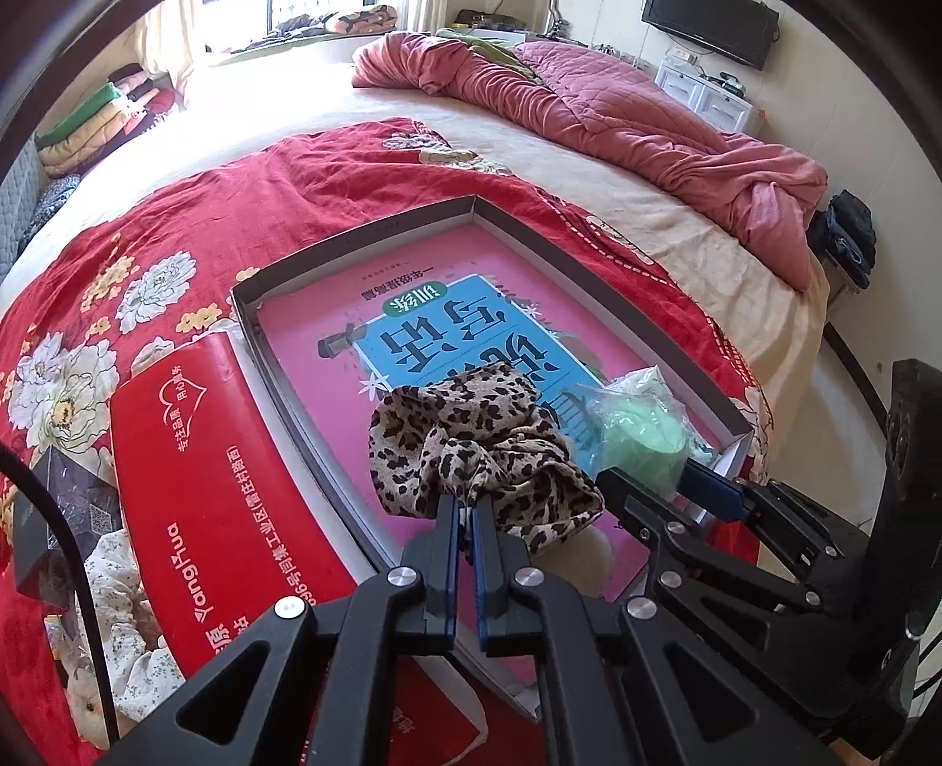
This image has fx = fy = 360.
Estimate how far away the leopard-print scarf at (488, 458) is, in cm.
14.4
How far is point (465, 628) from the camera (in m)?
0.14
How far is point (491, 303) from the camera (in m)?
0.25
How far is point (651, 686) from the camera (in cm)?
4.3
